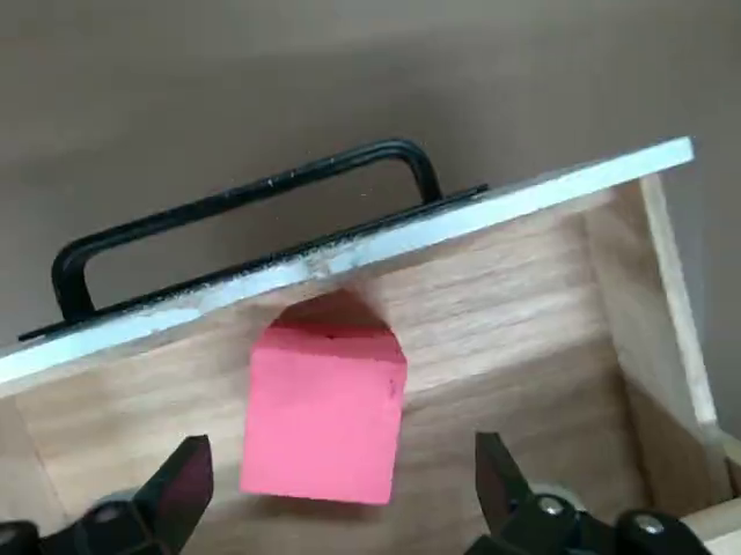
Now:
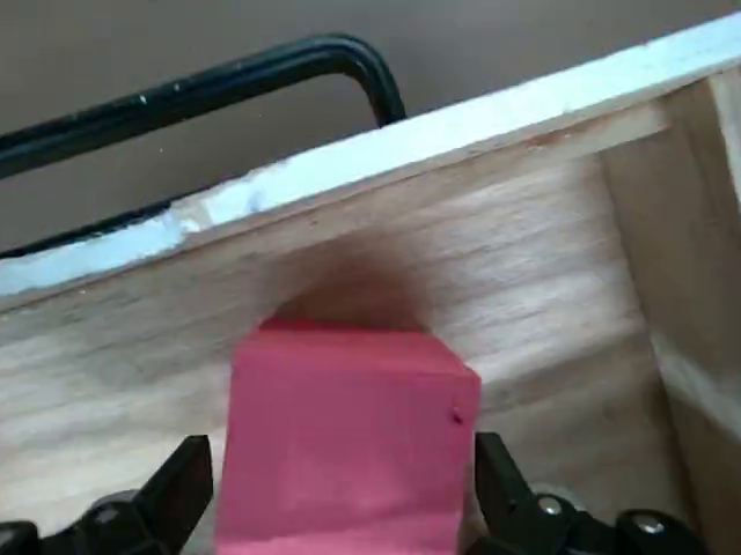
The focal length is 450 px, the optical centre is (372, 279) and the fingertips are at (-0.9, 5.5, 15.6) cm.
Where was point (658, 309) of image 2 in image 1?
[617, 320]
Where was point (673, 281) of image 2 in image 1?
[625, 300]
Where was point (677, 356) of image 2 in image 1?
[631, 354]
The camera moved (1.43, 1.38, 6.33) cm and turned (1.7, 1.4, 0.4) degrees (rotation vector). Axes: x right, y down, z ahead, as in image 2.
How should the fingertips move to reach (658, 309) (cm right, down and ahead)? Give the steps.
Same point in image 1: (617, 320)
Lens distortion: small
Corrected for the turn = (617, 320) rotated by (-1.7, -1.4, -0.4) degrees = (604, 331)
Disparity in x = 604 - 658 = -54 px
Pixels from centre = 604 - 372 = 232 px
Depth = (focal length * move right - pixels from centre * move ahead) / disparity = (450 * 1.43 - 232 * 6.33) / (-54) = (643.5 - 1468.56) / (-54) = -825.06 / (-54) = 15.3 cm
Right of the camera = (x - centre x) * depth / focal length = (658 - 372) * 15.3 / 450 = 9.7 cm
Down from the camera = (y - centre y) * depth / focal length = (309 - 279) * 15.3 / 450 = 1.0 cm
From the fingertips = (right, down, depth) - fingertips = (9.7, 1.0, 15.3) - (-0.9, 5.5, 15.6) = (10.6, -4.5, -0.3) cm
If I closed now, would that point be between the fingertips? no
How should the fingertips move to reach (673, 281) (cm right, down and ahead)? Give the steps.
Same point in image 1: (625, 300)
Lens distortion: small
Corrected for the turn = (625, 300) rotated by (-1.7, -1.4, -0.4) degrees = (611, 311)
Disparity in x = 611 - 673 = -62 px
Pixels from centre = 611 - 372 = 239 px
Depth = (focal length * move right - pixels from centre * move ahead) / disparity = (450 * 1.43 - 239 * 6.33) / (-62) = (643.5 - 1512.87) / (-62) = -869.37 / (-62) = 14.0 cm
Right of the camera = (x - centre x) * depth / focal length = (673 - 372) * 14.0 / 450 = 9.4 cm
Down from the camera = (y - centre y) * depth / focal length = (281 - 279) * 14.0 / 450 = 0.1 cm
From the fingertips = (right, down, depth) - fingertips = (9.4, 0.1, 14.0) - (-0.9, 5.5, 15.6) = (10.3, -5.4, -1.6) cm
If I closed now, would that point be between the fingertips? no
